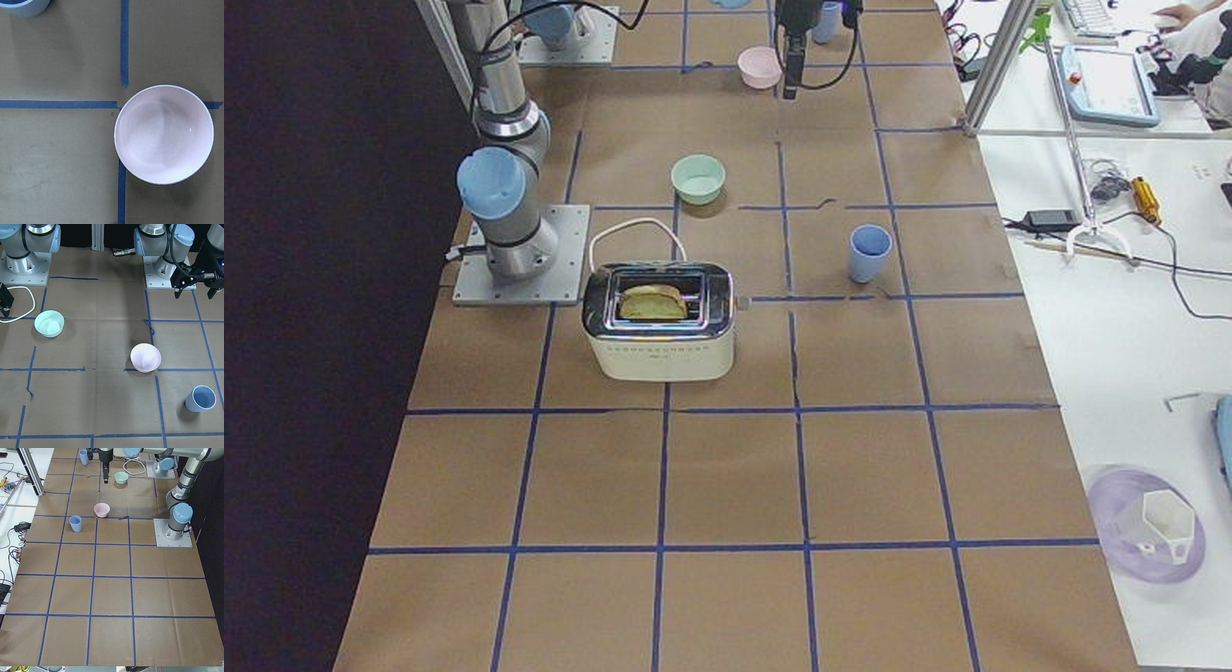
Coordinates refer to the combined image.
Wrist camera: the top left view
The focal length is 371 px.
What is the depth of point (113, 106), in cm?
48.4
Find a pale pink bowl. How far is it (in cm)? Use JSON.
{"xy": [164, 134], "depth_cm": 48.7}
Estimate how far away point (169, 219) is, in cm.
51.0
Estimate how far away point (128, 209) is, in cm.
50.8
